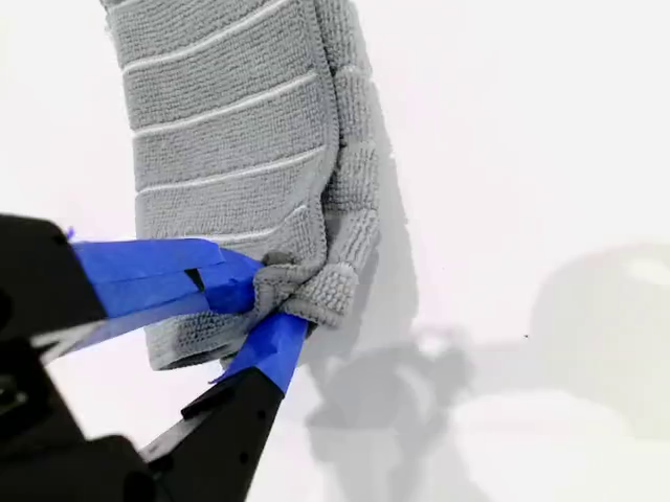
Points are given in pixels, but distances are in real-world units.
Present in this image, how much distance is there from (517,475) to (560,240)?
8.2 cm

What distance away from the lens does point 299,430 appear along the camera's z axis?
19.7 cm

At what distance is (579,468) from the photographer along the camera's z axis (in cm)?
15.3

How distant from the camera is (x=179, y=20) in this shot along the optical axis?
160 millimetres

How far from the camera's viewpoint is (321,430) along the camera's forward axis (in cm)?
19.2

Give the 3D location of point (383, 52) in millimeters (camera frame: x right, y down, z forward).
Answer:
(15, -65, 156)

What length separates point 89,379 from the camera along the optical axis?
0.247 m

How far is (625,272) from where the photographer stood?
136 mm

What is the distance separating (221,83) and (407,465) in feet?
0.502

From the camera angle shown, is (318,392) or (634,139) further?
(318,392)

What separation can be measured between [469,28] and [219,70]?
3.17 inches

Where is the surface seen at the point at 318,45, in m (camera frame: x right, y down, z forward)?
(-0.006, -0.062, 0.144)

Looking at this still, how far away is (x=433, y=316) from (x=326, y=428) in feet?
0.223

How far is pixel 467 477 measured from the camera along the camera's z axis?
16.9 cm

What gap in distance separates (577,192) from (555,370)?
0.056 m

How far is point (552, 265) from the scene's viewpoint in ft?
0.474

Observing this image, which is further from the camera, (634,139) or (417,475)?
(417,475)

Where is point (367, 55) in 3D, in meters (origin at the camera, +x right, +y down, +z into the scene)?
(0.010, -0.064, 0.157)

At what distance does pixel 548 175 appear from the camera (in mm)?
141
